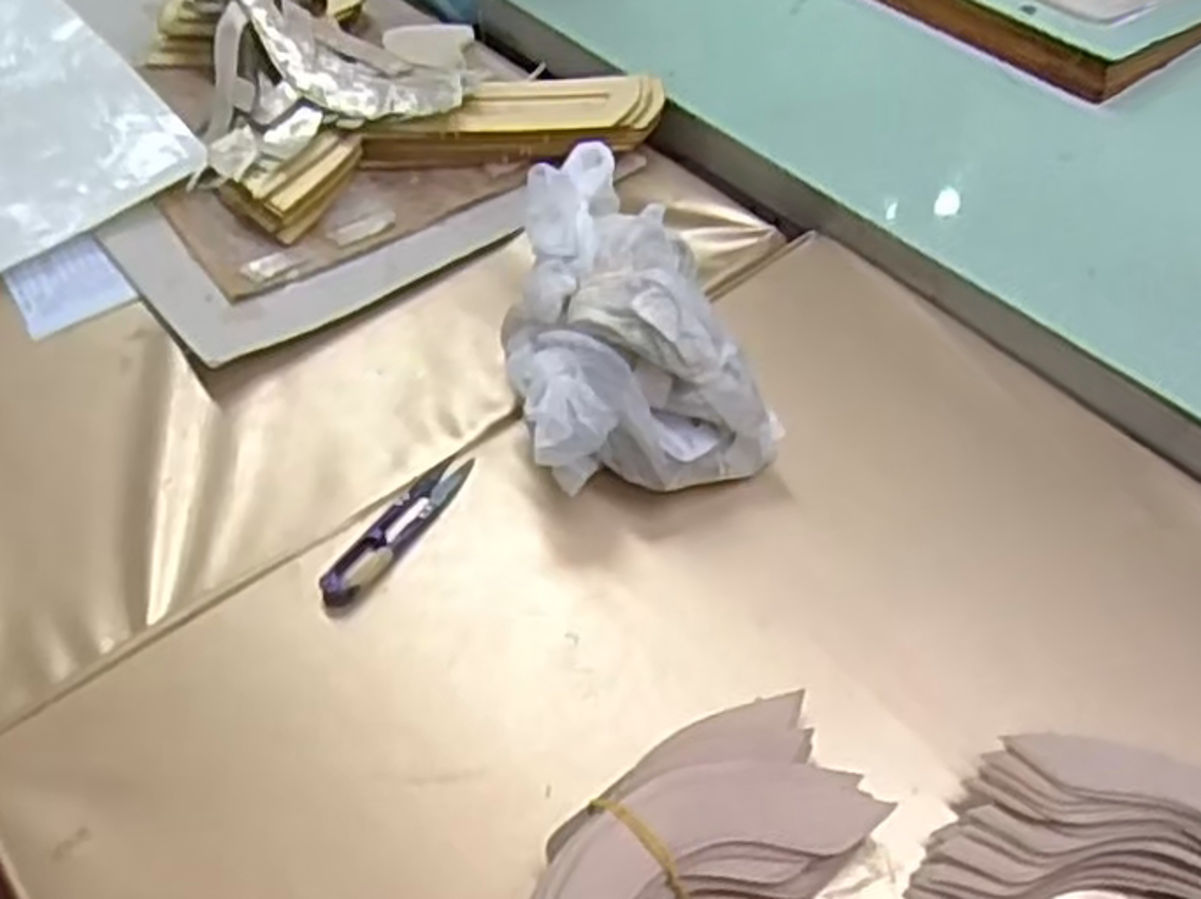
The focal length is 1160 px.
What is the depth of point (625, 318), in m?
0.529
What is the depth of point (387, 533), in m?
0.553
